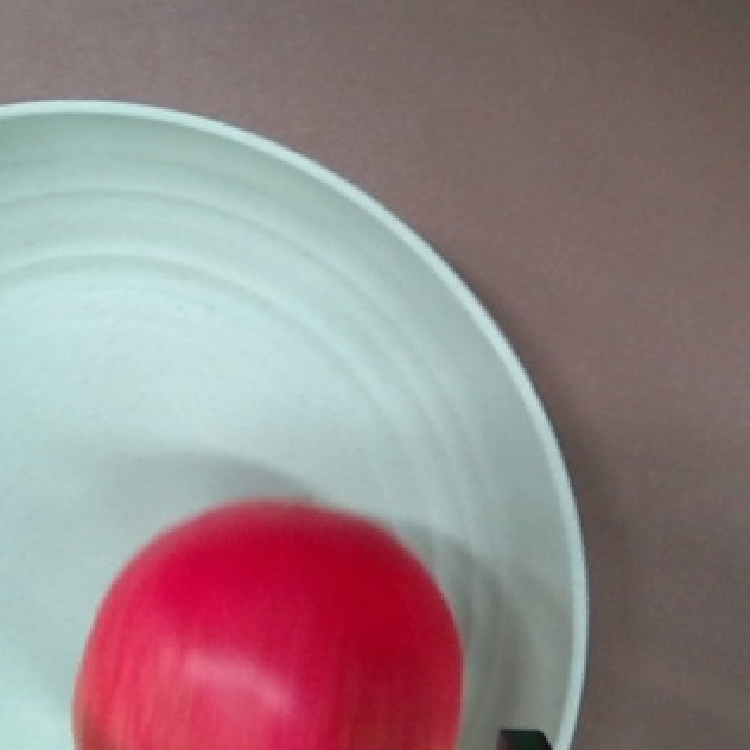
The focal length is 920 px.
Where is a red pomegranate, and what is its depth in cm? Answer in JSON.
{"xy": [271, 701], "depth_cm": 15.8}
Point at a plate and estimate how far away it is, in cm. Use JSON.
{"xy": [8, 411], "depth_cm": 23.2}
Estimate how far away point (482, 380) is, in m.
0.201
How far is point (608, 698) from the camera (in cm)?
22.5
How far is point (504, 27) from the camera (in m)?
0.212
